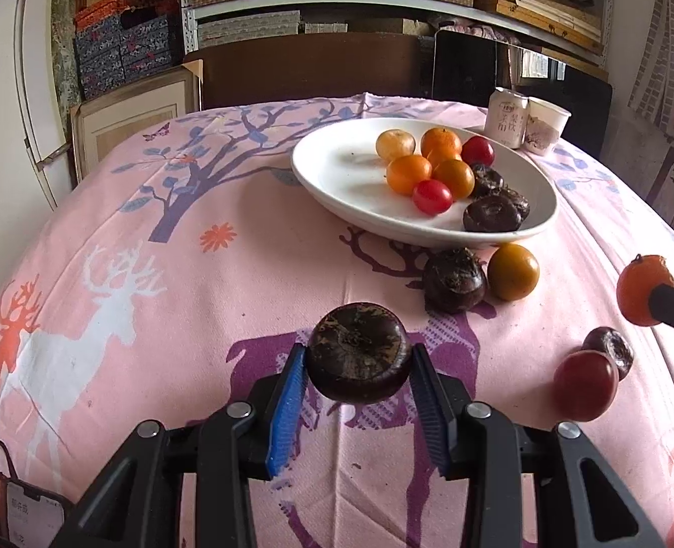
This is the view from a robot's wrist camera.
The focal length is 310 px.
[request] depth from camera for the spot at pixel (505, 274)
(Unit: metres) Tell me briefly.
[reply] Approximately 0.173 meters.
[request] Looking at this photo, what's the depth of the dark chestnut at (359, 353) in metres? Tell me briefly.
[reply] Maybe 0.111 meters.
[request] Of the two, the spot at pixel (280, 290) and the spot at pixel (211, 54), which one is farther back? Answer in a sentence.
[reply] The spot at pixel (211, 54) sits farther back.
